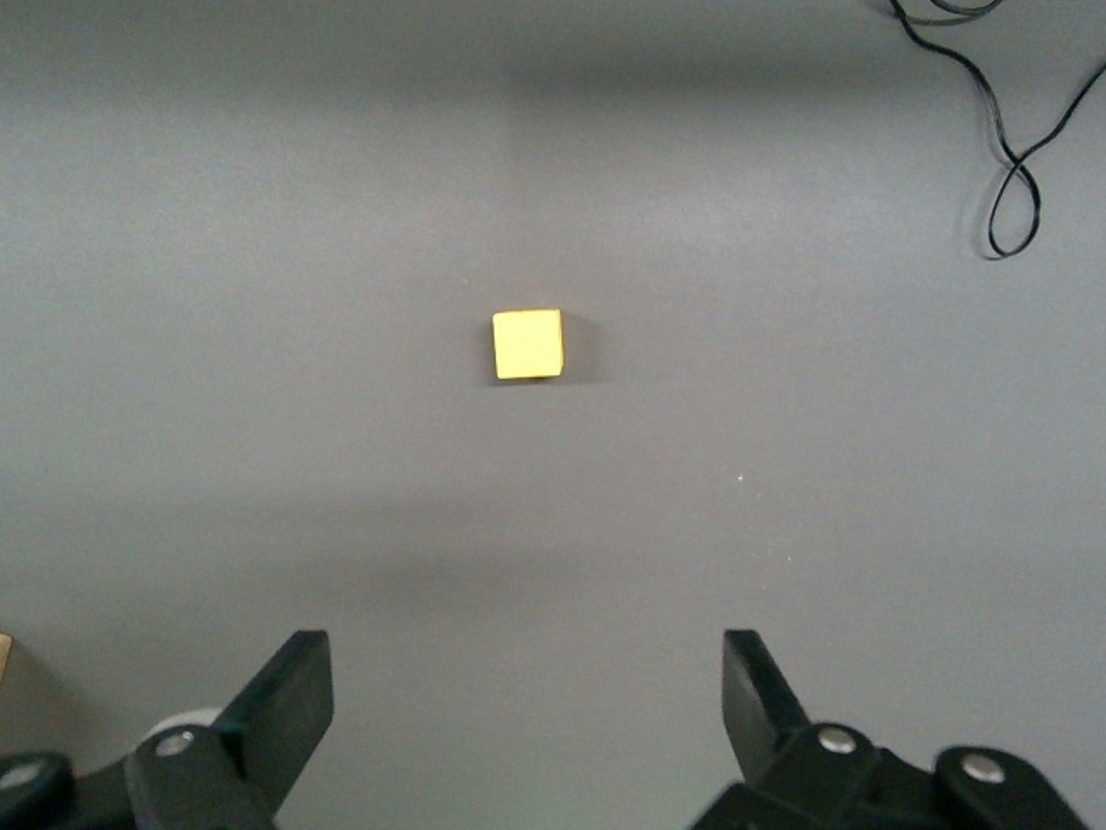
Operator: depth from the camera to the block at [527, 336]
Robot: 507 millimetres
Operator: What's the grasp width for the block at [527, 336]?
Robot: 51 millimetres
